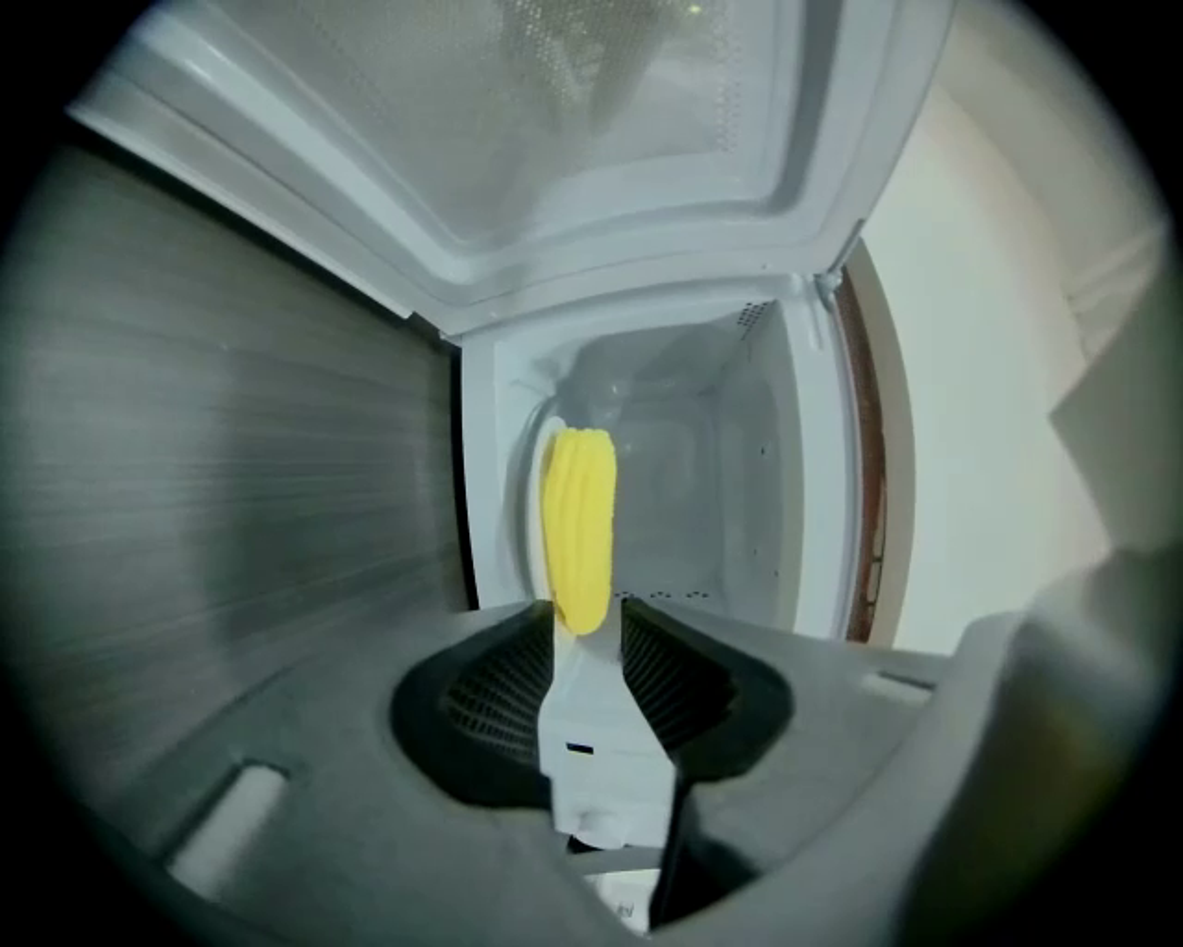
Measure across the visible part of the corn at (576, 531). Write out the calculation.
Real size ≈ 5.0 cm
Edges: (542, 531), (612, 531)
Apparent size = 612 − 542 = 70 px
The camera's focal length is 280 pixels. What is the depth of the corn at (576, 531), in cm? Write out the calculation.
Distance = focal length × real size / apparent size = 280 × 5.0 / 70 = 20.0 cm
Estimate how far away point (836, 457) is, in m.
0.123
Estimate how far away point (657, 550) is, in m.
0.411
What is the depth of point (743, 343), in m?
0.185
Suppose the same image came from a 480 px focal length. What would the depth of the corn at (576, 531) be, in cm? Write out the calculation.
Distance = focal length × real size / apparent size = 480 × 5.0 / 70 = 34.3 cm
